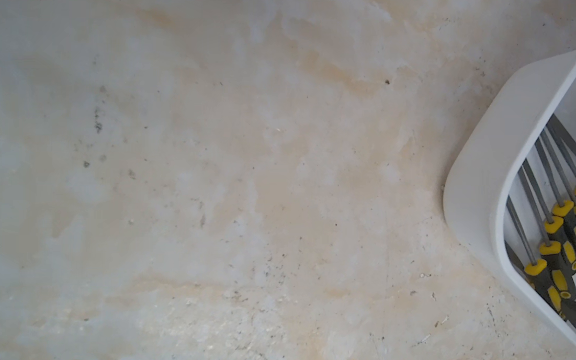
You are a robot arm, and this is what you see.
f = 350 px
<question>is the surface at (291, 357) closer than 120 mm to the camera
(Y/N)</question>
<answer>N</answer>
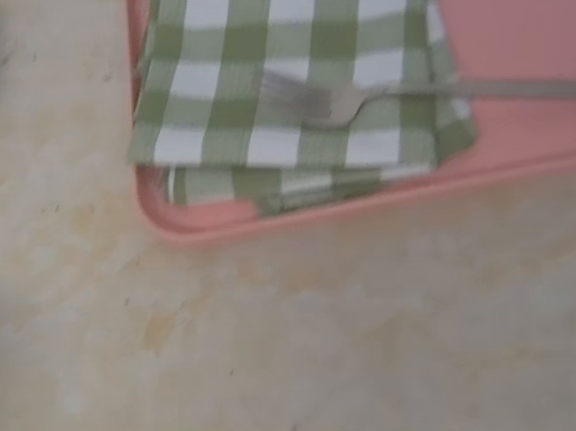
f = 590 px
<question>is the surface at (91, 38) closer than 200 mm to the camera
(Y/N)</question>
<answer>N</answer>
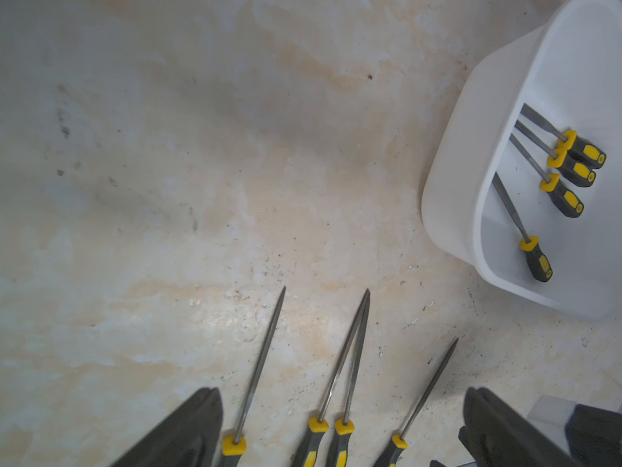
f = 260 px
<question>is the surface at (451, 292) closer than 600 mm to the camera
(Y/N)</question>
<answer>Y</answer>
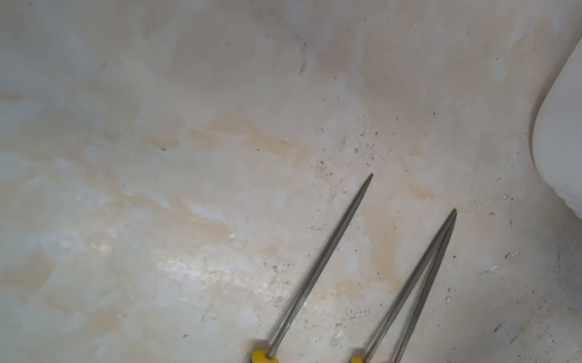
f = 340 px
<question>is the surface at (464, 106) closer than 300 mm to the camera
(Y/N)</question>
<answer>Y</answer>
